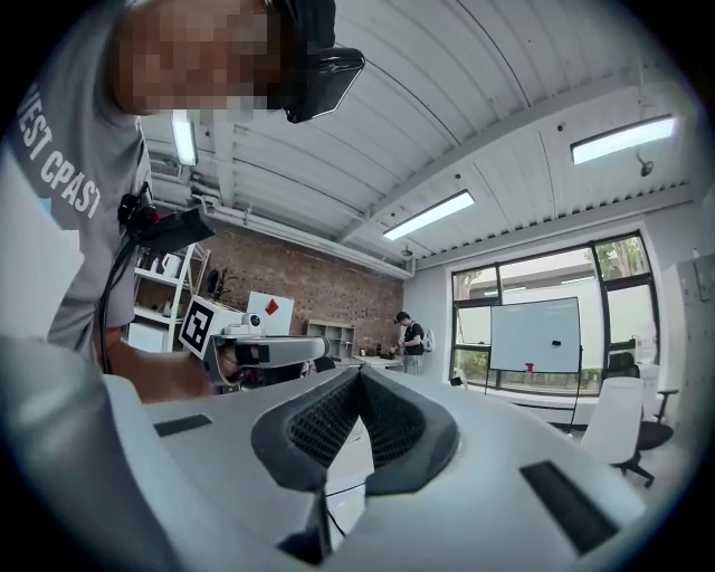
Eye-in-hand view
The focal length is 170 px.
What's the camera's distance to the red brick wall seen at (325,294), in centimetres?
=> 293.4 centimetres
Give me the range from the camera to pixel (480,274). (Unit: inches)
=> 111.1 inches
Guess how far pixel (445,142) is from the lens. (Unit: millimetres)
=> 1163 millimetres
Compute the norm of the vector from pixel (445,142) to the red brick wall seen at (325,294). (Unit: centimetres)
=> 266.7 centimetres
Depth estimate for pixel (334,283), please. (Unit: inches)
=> 120.6 inches
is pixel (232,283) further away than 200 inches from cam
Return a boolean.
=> false
